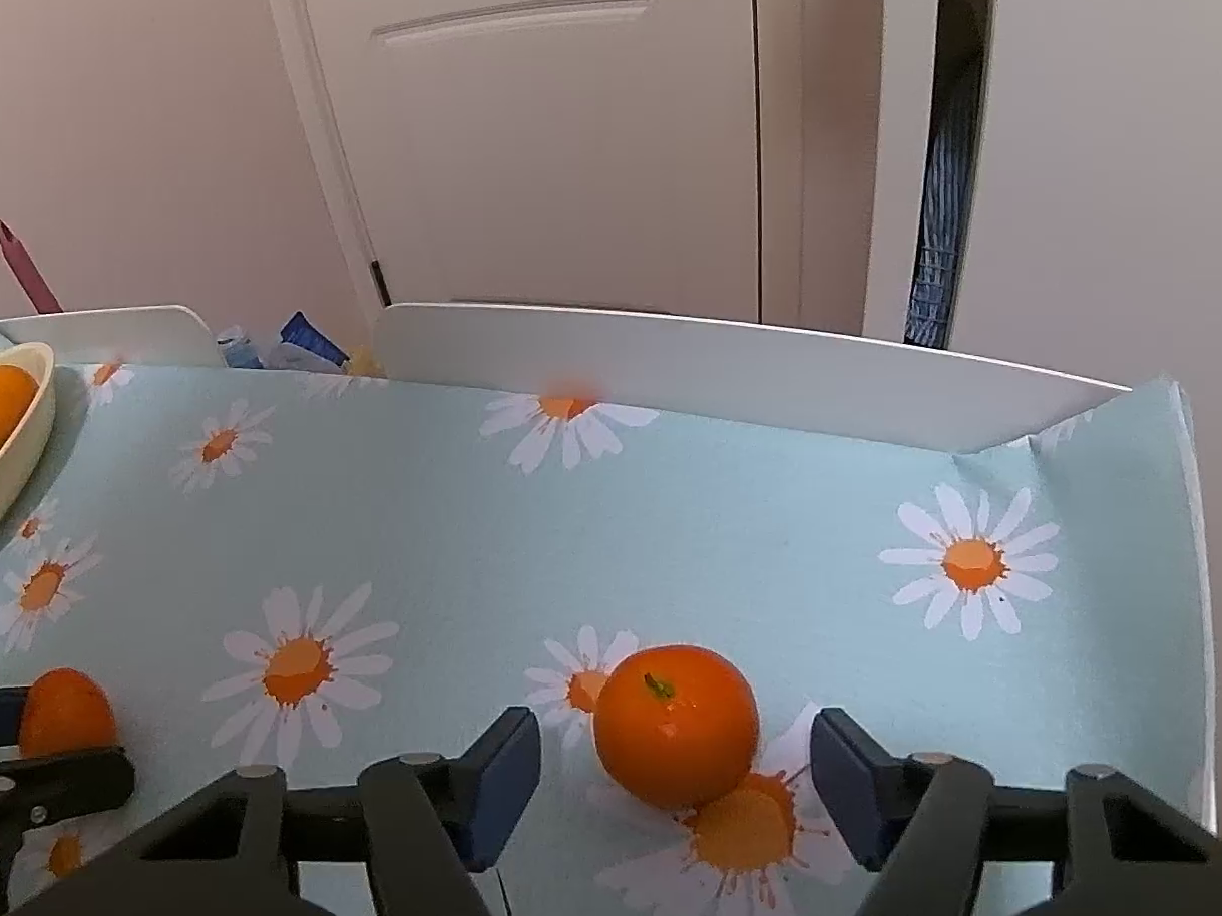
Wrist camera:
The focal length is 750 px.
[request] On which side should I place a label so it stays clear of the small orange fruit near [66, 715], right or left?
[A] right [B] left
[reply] A
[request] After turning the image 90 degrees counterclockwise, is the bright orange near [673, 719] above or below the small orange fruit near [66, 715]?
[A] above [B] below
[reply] A
